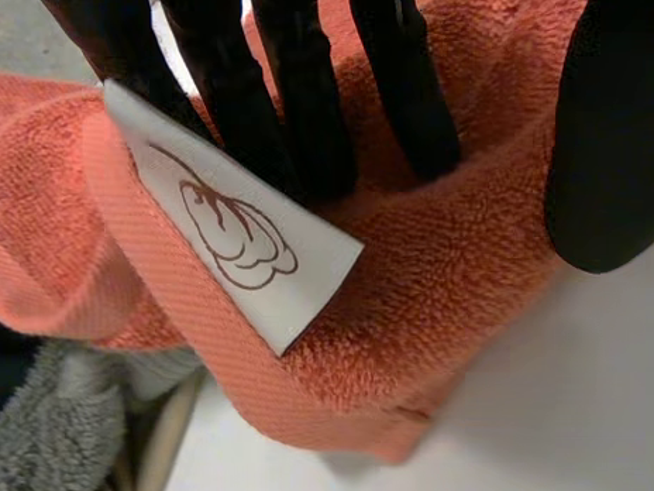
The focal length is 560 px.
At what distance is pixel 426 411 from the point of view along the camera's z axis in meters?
0.130

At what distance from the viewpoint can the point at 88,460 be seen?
17.0 cm

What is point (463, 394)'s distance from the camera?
0.129 m

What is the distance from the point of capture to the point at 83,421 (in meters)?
0.172

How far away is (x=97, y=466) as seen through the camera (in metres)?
0.171

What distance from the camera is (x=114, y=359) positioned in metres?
0.176
